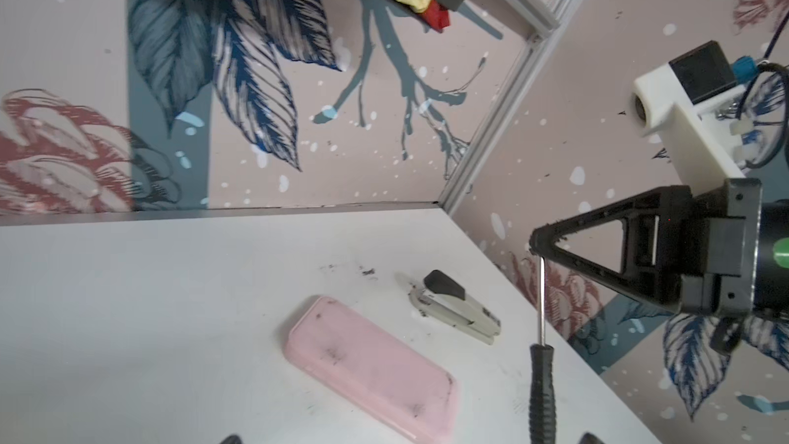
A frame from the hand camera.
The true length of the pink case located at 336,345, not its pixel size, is 20.1 cm.
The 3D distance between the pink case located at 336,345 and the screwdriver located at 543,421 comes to 22.4 cm.
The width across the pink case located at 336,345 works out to 8.8 cm.
